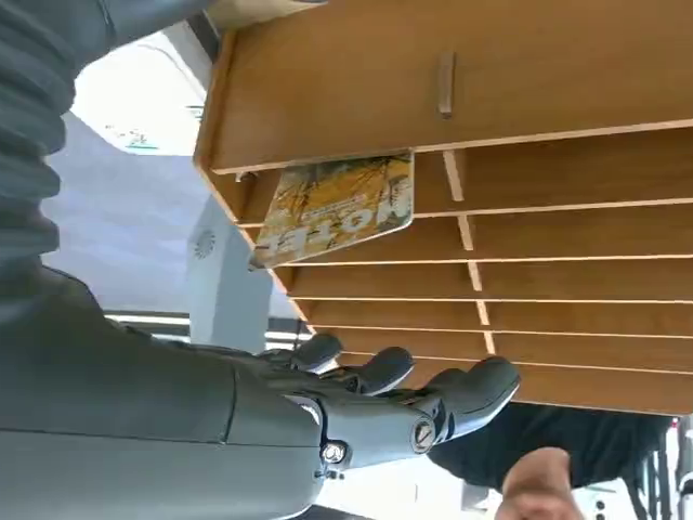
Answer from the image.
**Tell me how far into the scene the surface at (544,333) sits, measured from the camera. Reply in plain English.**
20.9 cm from the camera.

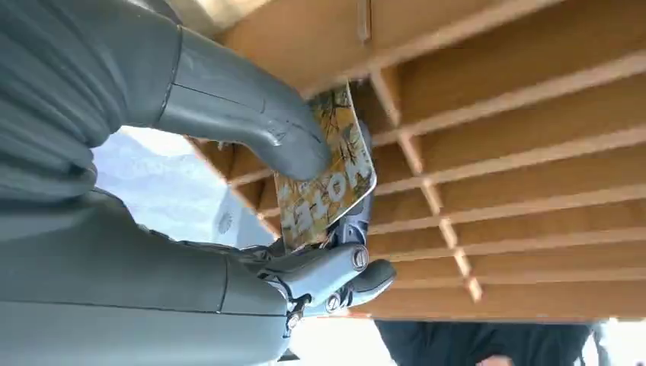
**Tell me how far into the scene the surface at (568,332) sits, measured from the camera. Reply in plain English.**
74.8 cm from the camera.

